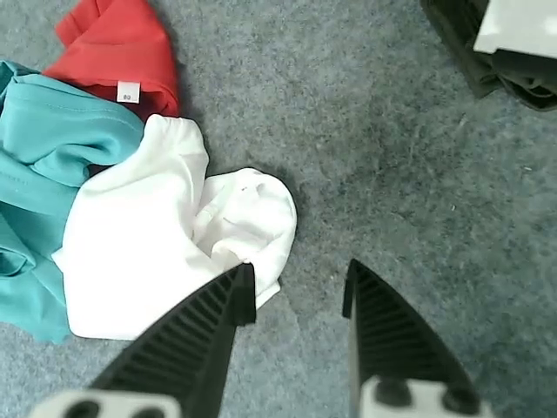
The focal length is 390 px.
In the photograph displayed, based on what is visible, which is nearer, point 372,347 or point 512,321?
point 372,347

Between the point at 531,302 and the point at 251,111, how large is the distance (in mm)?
193

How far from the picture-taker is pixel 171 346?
3.72 inches

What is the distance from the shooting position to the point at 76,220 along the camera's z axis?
225 millimetres

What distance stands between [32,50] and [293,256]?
26.3 cm

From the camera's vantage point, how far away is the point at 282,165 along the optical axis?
0.245m

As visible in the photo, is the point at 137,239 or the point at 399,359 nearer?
the point at 399,359

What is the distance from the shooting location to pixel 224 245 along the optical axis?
239 mm

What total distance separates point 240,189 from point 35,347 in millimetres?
196

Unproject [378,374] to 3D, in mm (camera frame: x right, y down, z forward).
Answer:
(22, 35, 83)

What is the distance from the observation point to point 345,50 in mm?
236

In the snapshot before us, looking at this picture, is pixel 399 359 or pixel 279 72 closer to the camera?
pixel 399 359

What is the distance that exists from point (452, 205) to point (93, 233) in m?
0.204

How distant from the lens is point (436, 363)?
3.40 inches

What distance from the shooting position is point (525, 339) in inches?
8.51

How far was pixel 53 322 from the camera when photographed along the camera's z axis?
269 mm

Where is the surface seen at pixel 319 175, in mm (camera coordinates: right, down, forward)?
(30, -18, 240)

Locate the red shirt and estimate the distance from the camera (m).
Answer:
[113, 43], 0.254 m
